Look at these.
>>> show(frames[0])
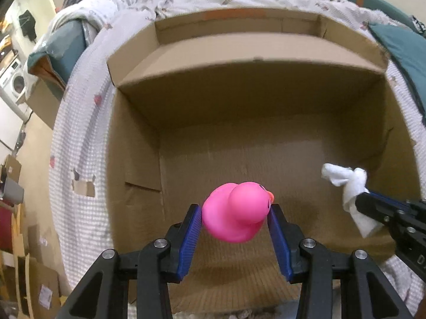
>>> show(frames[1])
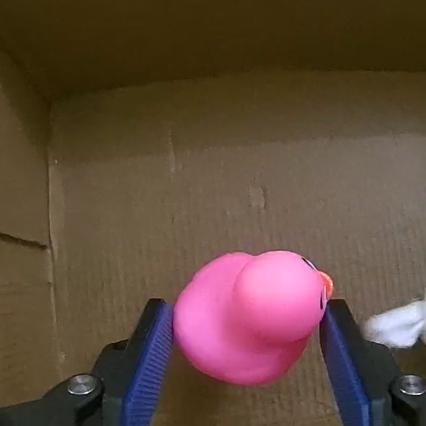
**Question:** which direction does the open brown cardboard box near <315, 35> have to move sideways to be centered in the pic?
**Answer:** Left.

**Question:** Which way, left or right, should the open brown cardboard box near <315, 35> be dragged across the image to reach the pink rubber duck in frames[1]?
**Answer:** Left.

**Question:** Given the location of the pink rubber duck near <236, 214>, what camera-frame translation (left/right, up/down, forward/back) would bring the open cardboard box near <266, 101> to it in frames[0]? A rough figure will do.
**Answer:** 0.03 meters to the left; 0.10 meters down; 0.09 meters back.

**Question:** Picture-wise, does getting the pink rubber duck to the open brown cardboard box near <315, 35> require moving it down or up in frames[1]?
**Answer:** Up.

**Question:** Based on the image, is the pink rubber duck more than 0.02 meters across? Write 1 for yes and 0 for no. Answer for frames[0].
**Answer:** 1

